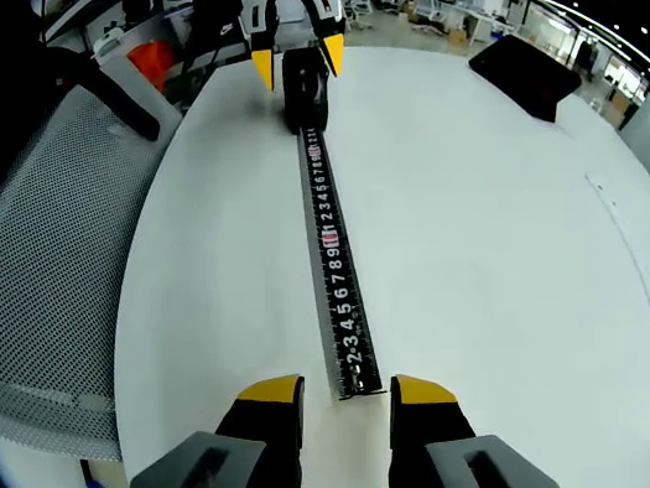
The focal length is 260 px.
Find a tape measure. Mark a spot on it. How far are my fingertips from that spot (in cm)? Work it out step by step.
Where the fingertips would meet: at (355, 366), depth ≈ 12.5 cm
Tape measure: at (339, 306), depth ≈ 15.9 cm
Forward = object depth - fingertip depth = 15.9 - 12.5 = 3.4 cm
Right of the fingertips ≈ -0.9 cm
Down from the fingertips ≈ -2.5 cm
Distance = sqrt(forward^2 + right^2 + down^2) = sqrt(3.4^2 + (-0.9)^2 + (-2.5)^2) = 4.3 cm
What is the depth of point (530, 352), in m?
0.149
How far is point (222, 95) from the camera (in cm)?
33.8
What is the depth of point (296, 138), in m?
0.263
